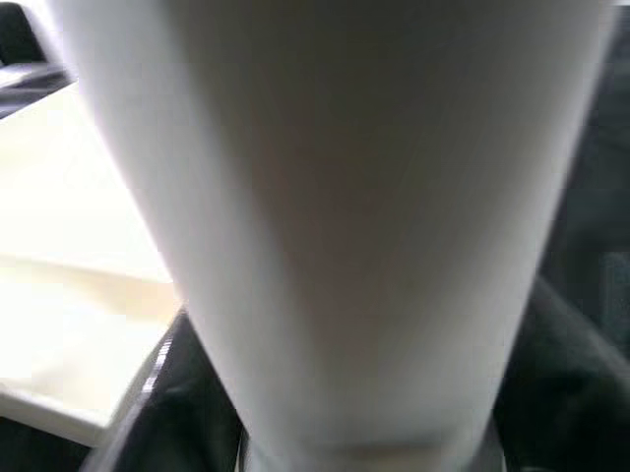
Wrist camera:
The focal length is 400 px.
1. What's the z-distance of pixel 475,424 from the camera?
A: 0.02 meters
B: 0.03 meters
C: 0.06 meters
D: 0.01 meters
C
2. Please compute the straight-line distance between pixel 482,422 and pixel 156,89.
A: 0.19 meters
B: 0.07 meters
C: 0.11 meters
B
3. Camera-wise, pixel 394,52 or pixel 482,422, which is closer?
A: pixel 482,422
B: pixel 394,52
B
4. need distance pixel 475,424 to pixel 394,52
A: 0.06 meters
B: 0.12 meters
A
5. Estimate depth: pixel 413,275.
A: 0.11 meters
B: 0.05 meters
B
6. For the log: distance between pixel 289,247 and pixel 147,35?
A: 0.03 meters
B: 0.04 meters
A
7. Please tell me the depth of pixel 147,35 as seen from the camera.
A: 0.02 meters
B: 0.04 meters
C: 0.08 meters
B
